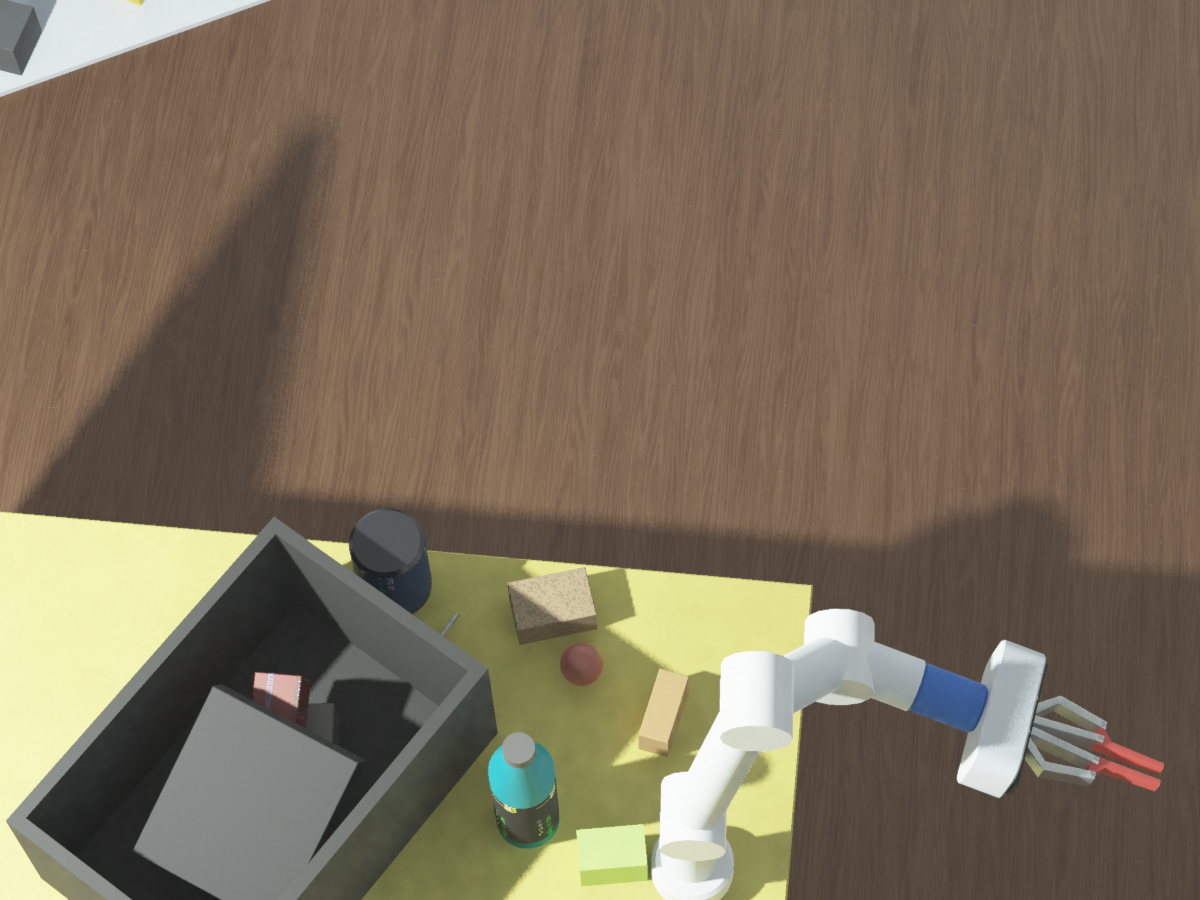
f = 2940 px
The camera sees the box located at column 247, row 800 at a depth of 2.73 metres.
The spot at column 429, row 737 sits 2.70 metres from the camera.
The bottle located at column 524, row 792 sits 2.70 metres from the camera.
